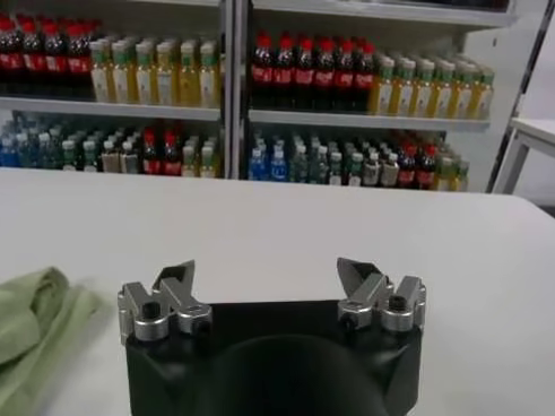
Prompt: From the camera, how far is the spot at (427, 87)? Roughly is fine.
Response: That's 130 centimeters.

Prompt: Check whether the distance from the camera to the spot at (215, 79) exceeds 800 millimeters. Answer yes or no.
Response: Yes

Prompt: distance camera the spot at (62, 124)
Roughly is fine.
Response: The camera is 145 centimeters from the spot at (62, 124).

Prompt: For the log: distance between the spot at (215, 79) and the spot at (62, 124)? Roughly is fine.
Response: It's about 67 centimeters.

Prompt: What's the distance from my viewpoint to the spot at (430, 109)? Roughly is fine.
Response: Depth: 133 centimeters.

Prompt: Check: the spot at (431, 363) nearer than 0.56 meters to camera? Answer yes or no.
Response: Yes

